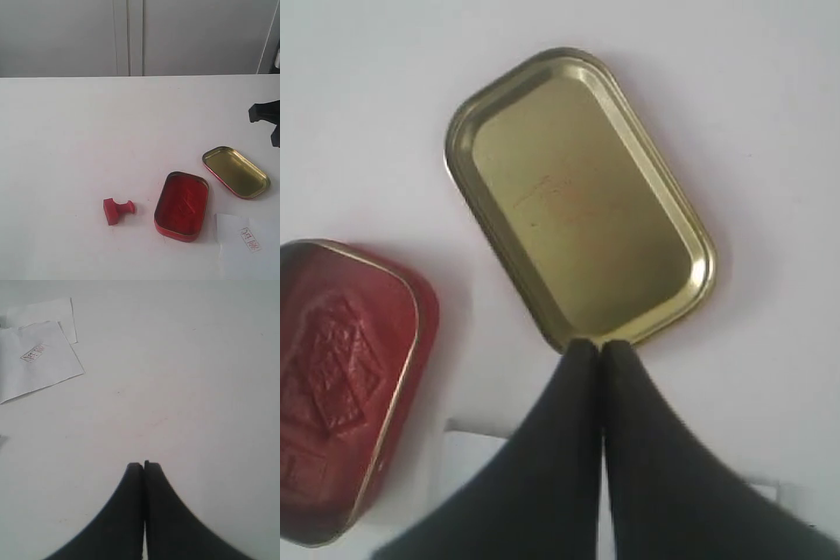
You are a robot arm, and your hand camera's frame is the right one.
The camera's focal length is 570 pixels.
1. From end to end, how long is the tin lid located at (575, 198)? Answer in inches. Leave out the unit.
5.6
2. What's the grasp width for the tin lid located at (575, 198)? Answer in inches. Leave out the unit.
3.5
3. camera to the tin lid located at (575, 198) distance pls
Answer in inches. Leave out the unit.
10.7
